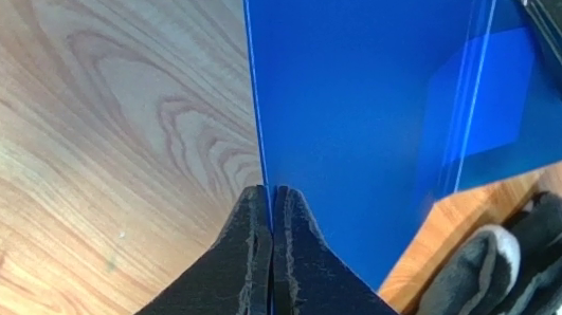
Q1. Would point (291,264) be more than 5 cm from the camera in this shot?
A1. Yes.

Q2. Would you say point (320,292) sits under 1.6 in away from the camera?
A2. No.

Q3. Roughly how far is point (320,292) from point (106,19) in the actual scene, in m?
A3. 0.16 m

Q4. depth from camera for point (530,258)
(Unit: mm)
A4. The camera is 413 mm from point (530,258).

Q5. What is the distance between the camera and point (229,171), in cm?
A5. 28 cm, roughly.

